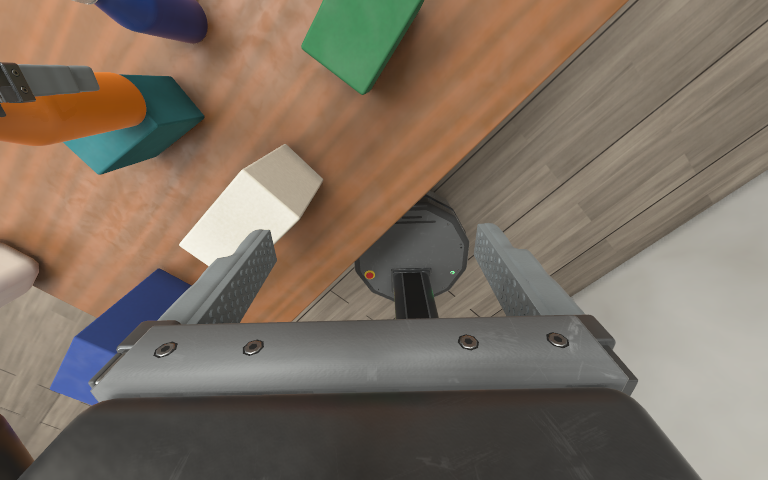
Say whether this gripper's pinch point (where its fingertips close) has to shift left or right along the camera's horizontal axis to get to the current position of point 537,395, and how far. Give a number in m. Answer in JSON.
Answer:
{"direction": "right", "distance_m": 0.035}

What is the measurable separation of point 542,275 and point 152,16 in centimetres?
52.7

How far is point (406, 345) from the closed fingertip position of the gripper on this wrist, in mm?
98

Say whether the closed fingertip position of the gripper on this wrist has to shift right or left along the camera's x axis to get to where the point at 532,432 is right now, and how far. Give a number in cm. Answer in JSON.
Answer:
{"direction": "right", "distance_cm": 3.1}

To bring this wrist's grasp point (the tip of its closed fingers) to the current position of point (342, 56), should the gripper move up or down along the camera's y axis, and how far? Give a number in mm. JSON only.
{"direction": "up", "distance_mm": 220}

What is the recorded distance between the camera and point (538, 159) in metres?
1.36

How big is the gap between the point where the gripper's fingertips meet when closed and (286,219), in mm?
299

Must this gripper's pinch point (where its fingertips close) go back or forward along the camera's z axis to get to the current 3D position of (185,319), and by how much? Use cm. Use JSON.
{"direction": "back", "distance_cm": 6.7}

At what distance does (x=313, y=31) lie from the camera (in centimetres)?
34.0

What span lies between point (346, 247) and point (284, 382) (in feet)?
2.04

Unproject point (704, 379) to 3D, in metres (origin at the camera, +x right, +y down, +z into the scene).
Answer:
(1.208, 0.526, 1.115)

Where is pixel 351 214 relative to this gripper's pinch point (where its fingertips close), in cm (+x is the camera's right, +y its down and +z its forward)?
(-6.5, -5.7, 47.7)

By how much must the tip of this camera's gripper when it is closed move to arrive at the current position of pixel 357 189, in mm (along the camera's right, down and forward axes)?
(-50, -106, 451)

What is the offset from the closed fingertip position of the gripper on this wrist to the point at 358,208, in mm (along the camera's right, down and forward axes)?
(-49, -69, 471)

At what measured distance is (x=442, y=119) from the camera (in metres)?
0.55

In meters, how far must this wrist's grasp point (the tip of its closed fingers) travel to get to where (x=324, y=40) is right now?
0.30

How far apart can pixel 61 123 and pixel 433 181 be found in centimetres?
52.8

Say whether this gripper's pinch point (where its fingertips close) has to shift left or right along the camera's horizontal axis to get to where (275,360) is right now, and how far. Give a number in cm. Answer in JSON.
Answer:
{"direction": "left", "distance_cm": 1.9}

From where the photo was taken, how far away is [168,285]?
2.245ft

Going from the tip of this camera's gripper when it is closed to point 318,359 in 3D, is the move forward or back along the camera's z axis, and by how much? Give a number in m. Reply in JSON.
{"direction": "back", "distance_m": 0.098}
